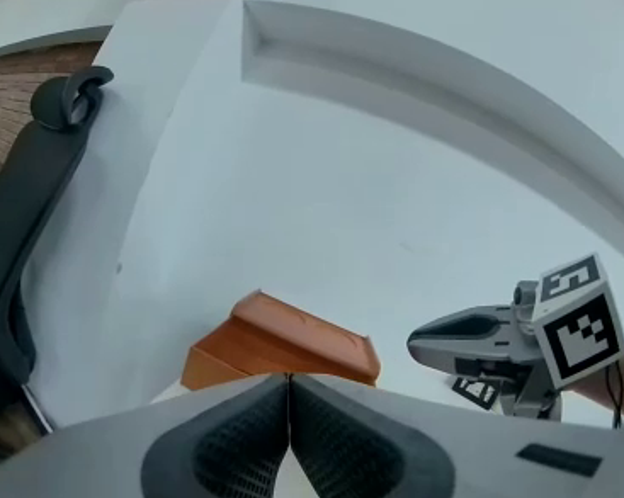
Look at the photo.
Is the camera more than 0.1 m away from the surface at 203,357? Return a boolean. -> True
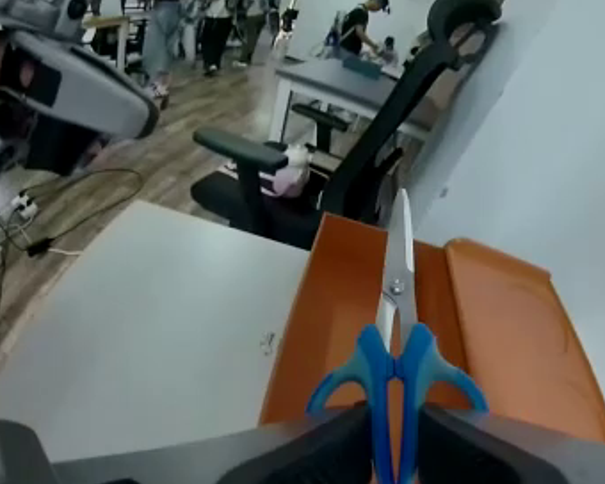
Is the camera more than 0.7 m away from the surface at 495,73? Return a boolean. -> False
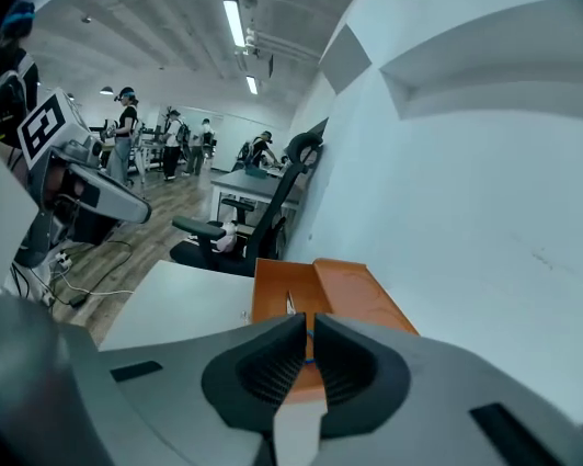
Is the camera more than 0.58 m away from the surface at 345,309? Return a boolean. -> False
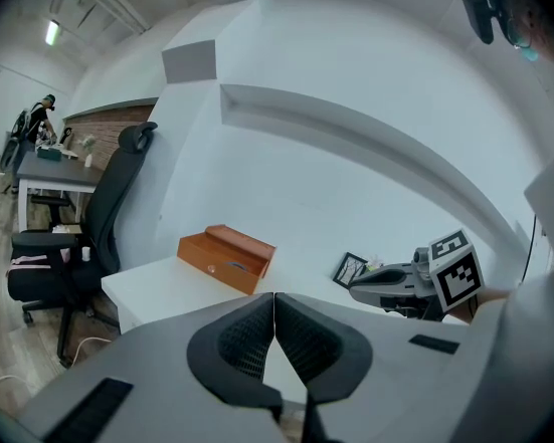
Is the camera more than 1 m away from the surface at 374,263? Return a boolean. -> False
